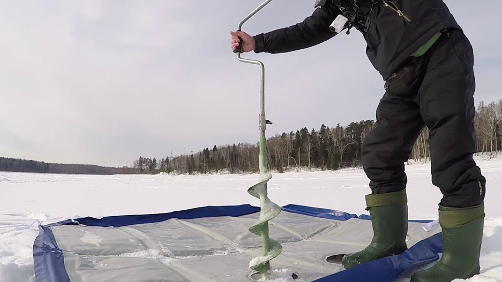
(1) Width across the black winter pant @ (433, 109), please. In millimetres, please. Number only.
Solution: 364
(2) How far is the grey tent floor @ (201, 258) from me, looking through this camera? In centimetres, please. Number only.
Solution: 190.2
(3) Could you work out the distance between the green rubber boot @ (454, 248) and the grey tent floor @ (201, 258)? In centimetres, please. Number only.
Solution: 106.5
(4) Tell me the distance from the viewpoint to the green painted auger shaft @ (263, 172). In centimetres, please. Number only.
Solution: 165.1
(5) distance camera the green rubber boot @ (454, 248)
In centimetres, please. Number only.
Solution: 147.8
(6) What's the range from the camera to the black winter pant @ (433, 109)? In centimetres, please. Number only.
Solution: 156.0
